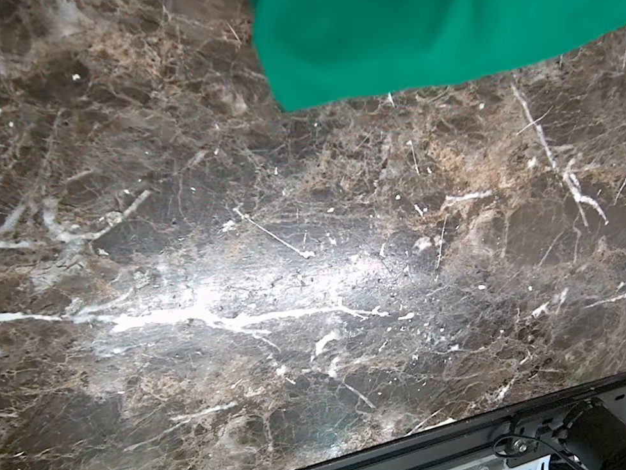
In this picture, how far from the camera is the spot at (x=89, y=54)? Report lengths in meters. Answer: approximately 0.247 m
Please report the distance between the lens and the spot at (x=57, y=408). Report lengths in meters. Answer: approximately 0.302 m
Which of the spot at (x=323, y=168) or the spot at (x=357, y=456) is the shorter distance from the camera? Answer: the spot at (x=323, y=168)
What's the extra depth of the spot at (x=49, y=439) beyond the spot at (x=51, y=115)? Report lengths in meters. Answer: approximately 0.057 m
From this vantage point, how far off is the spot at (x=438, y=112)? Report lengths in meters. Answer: approximately 0.300 m
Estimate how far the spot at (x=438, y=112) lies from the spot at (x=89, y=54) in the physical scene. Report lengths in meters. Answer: approximately 0.206 m
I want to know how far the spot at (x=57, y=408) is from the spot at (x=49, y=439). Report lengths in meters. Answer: approximately 0.025 m
